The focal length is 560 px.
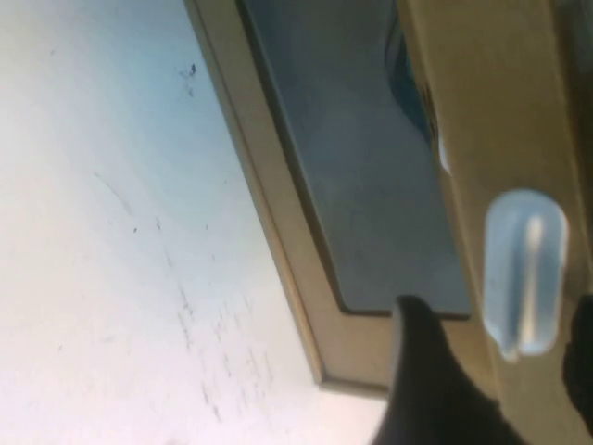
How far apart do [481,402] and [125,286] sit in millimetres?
195

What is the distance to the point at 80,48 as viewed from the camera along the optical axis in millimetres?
236

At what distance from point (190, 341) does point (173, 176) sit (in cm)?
8.0

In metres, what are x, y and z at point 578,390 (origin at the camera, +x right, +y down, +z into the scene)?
(0.059, 0.033, 0.114)

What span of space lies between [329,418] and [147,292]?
16.6 centimetres

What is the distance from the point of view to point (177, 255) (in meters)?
0.268

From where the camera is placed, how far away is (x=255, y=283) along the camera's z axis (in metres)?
0.311

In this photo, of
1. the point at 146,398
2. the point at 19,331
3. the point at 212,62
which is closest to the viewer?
the point at 19,331

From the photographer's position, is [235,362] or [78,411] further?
[235,362]

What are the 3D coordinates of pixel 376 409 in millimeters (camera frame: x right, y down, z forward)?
(63, 130, 404)

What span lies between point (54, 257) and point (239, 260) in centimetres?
10.5

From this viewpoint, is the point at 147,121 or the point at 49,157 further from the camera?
the point at 147,121

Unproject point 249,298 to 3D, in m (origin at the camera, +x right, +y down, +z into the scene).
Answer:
(-0.022, 0.038, 0.307)

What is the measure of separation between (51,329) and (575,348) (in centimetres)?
18.1

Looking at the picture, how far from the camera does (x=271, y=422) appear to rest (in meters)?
0.313

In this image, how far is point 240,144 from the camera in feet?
0.972

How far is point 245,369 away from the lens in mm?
300

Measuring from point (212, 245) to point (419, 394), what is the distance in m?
0.218

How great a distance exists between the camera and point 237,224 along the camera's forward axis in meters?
0.303

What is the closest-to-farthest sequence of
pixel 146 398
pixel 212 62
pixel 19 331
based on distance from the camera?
pixel 19 331 → pixel 146 398 → pixel 212 62

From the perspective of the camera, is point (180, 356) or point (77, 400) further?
point (180, 356)

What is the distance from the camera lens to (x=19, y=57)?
21.6 centimetres

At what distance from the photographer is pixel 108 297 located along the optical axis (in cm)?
23.8
